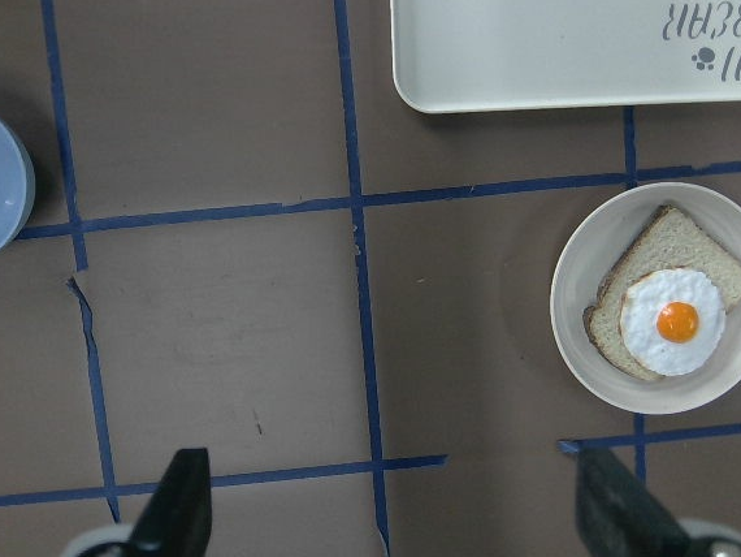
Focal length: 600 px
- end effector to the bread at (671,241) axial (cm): 35.4
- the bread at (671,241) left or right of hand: right
